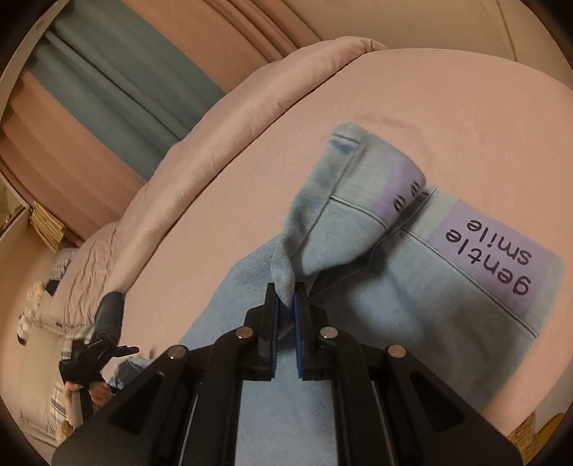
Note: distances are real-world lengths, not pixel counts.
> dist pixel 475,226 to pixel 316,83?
Roughly 52.1 cm.
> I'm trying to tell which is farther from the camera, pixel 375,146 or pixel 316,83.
Pixel 316,83, I'd say.
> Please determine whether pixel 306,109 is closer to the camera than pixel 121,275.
Yes.
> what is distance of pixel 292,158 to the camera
Maybe 33.7 cm.
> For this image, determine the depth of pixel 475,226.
11.2 cm.
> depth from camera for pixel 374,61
Its depth is about 37.3 cm.
